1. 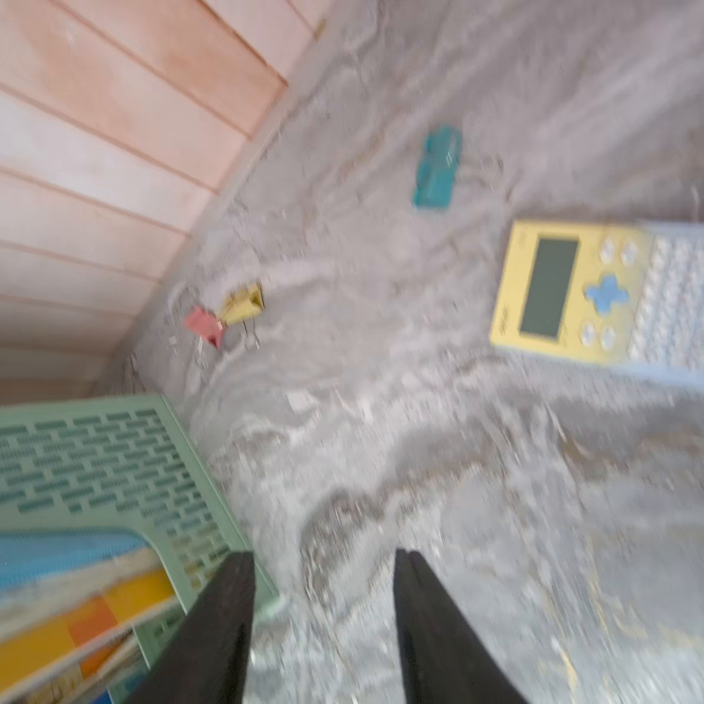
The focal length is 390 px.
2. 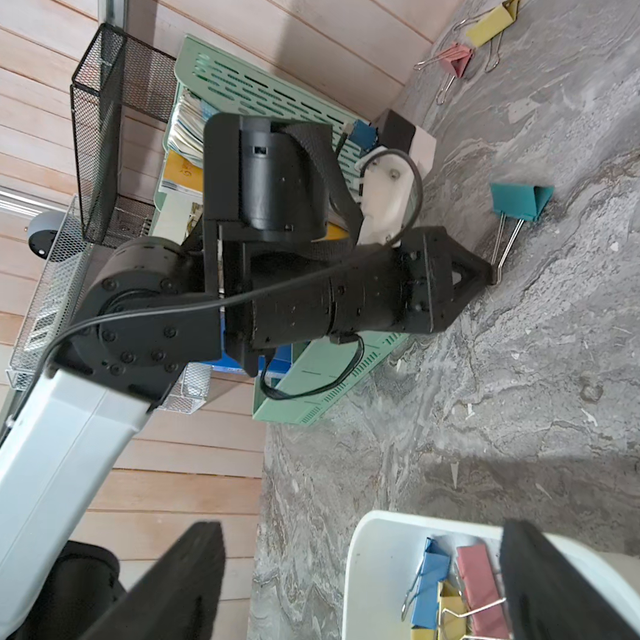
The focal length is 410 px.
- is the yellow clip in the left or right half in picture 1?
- left
